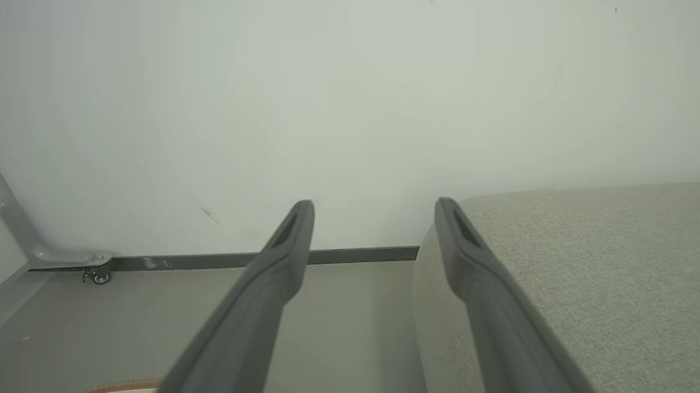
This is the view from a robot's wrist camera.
(1) How far off is the surface at <254, 57> from whoever took this picture? (in cm) Digits only.
Solution: 61
(2) Can you tell me whether the surface at <213, 235> or the seat near <612, 254> is closer to the camera?
Solution: seat near <612, 254>
(3) Let me know the depth of the surface at <540, 32>. (in cm) Digits only.
Solution: 57
(4) The surface at <531, 126> — depth? (in cm) Digits only.
Solution: 65
(5) Of the surface at <88, 157> and the surface at <502, 331>, which sits deeper in the scene?
Solution: surface at <88, 157>
(6) Say the depth of the surface at <44, 76>. (in cm) Digits only.
Solution: 63
